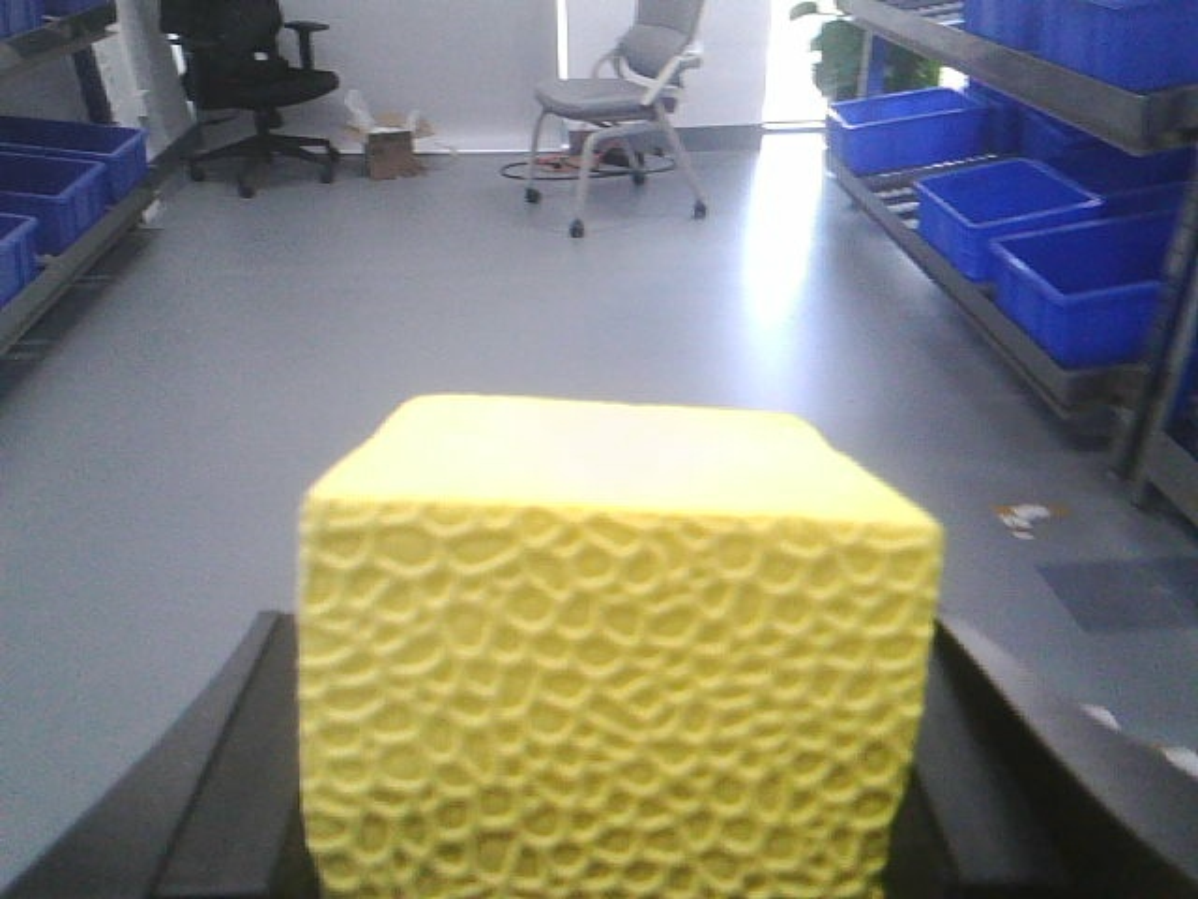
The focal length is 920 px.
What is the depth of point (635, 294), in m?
2.884
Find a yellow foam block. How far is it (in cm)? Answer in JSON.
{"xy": [618, 639], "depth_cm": 7.5}
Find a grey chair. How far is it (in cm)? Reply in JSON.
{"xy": [618, 96], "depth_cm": 336.2}
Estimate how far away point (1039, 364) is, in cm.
198.4
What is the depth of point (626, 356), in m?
2.522
